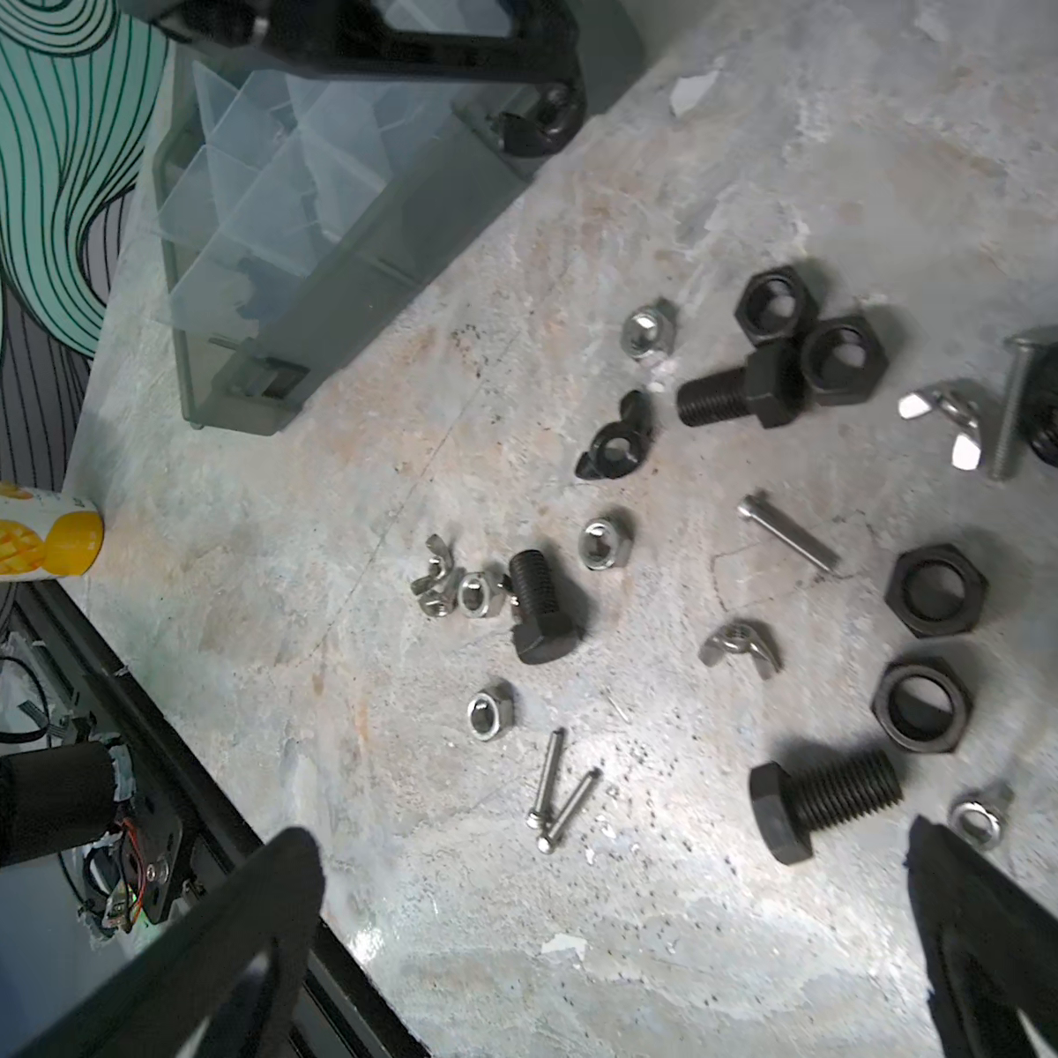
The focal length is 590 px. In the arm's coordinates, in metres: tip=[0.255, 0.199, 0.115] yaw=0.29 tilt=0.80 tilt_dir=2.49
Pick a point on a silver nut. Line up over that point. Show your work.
Silver nut: pixel (604, 541)
Where the gripper would land: (783, 742)
Error right in the picture ≈ -0.066 m
Error up in the picture ≈ 0.065 m
Picture right, in the arm's axes = (cos(yaw), sin(yaw)) = (cos(0.29), sin(0.29)) = (0.958, 0.286)
Picture up, in the arm's axes = (-sin(yaw), cos(yaw)) = (-0.286, 0.958)
Move = error right * picture right + error up * picture up = -0.066 * (0.958, 0.286) + 0.065 * (-0.286, 0.958) = (-0.082, 0.043) m
Target = tip + move = (0.255, 0.199) + (-0.082, 0.043) = (0.173, 0.242) m
Distance to move = sqrt((-0.082)^2 + 0.043^2) = 0.093 m
Already lined up (within 0.02 m)? 0.093 >= 0.02, so no
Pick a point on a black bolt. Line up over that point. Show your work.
Black bolt: pixel (545, 633)
Where the gripper would land: (783, 742)
Error right in the picture ≈ -0.079 m
Error up in the picture ≈ 0.031 m
Picture right, in the arm's axes = (cos(yaw), sin(yaw)) = (cos(0.29), sin(0.29)) = (0.958, 0.286)
Picture up, in the arm's axes = (-sin(yaw), cos(yaw)) = (-0.286, 0.958)
Move = error right * picture right + error up * picture up = -0.079 * (0.958, 0.286) + 0.031 * (-0.286, 0.958) = (-0.085, 0.007) m
Target = tip + move = (0.255, 0.199) + (-0.085, 0.007) = (0.170, 0.206) m
Distance to move = sqrt((-0.085)^2 + 0.007^2) = 0.085 m
Already lined up (within 0.02 m)? 0.085 >= 0.02, so no
